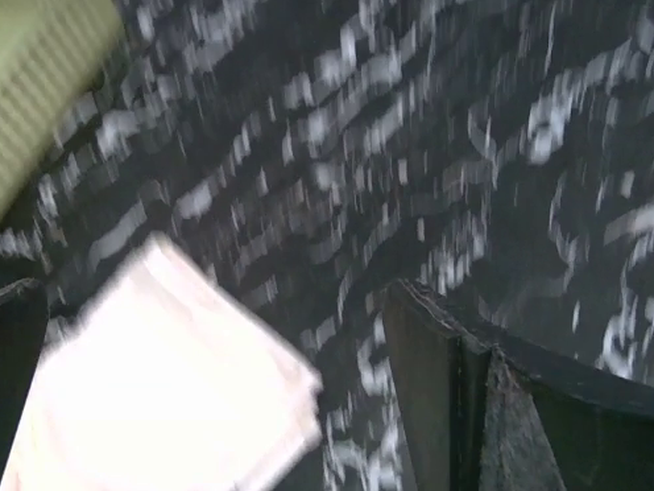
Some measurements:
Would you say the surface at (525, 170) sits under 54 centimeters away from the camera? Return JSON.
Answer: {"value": true}
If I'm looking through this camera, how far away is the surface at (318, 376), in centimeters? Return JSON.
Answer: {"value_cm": 35}
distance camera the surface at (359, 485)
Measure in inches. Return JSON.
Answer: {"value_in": 13}
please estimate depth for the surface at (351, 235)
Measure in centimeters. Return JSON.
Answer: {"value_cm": 39}
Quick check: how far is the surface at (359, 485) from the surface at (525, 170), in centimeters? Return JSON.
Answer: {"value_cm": 22}
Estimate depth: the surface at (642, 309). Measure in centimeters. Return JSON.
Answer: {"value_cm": 34}
